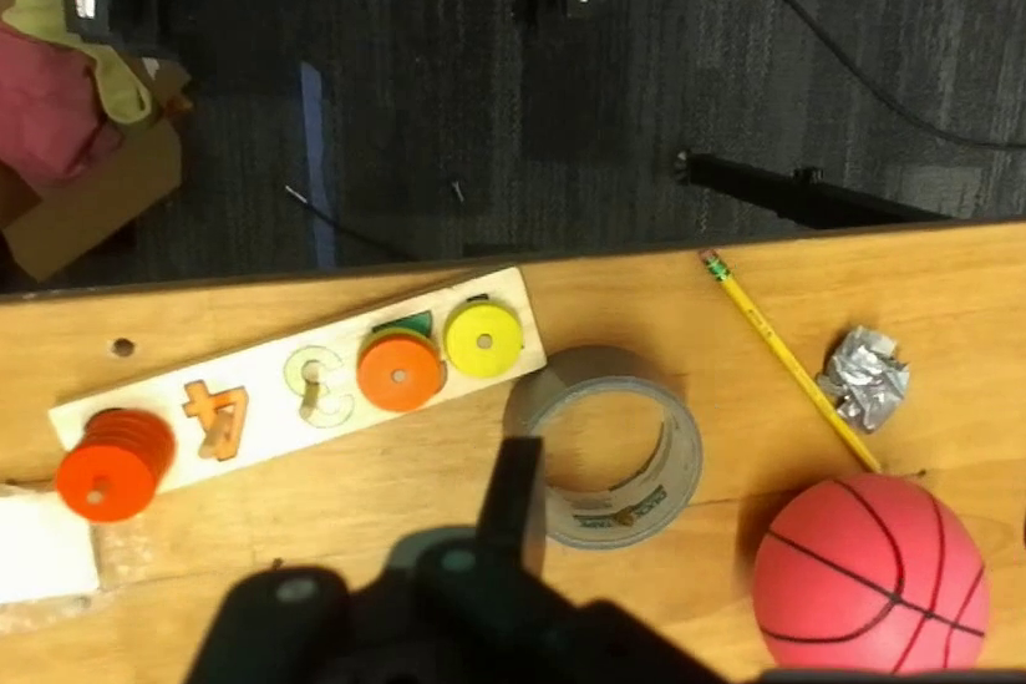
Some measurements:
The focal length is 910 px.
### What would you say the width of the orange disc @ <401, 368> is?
Approximately 36 mm.

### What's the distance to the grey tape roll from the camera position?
Approximately 457 mm.

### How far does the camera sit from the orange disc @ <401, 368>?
Approximately 404 mm.

